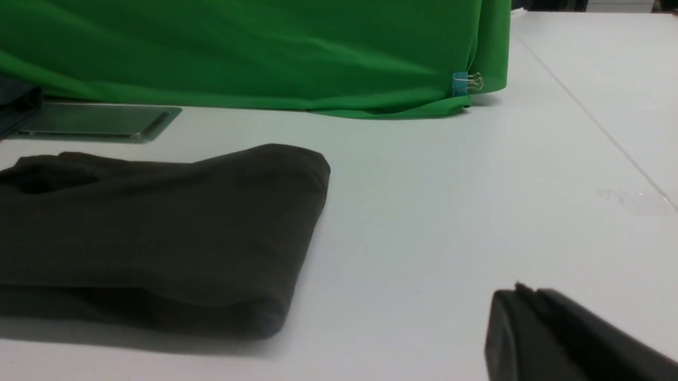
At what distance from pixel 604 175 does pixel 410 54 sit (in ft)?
0.949

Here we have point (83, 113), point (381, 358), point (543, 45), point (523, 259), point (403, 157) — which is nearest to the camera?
point (381, 358)

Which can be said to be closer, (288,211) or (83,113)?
(288,211)

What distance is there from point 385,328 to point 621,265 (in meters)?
0.199

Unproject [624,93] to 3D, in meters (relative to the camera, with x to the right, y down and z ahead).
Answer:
(0.403, -0.155, 0.708)

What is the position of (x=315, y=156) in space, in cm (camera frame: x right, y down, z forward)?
(-3.4, -4.4, 49.6)

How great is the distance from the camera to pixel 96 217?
1.316 feet

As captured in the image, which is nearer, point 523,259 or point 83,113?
point 523,259

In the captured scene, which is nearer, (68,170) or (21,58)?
(68,170)

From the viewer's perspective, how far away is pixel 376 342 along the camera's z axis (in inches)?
12.69

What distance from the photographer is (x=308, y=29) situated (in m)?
0.644

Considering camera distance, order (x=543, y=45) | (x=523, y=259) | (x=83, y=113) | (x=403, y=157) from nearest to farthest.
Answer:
(x=523, y=259), (x=403, y=157), (x=83, y=113), (x=543, y=45)

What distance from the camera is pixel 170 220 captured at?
39.7 centimetres

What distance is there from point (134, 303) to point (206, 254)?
56 millimetres

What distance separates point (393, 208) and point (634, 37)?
82.2 centimetres

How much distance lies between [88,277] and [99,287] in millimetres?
13

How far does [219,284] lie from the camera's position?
314mm

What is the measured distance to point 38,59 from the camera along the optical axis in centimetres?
68.9

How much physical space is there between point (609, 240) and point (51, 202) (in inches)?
18.95

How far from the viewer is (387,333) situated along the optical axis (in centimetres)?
32.9

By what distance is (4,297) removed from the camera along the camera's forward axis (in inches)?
13.22

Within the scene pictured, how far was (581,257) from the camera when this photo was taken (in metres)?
0.390

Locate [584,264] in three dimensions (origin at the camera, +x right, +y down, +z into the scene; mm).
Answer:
(187, 52, 383)
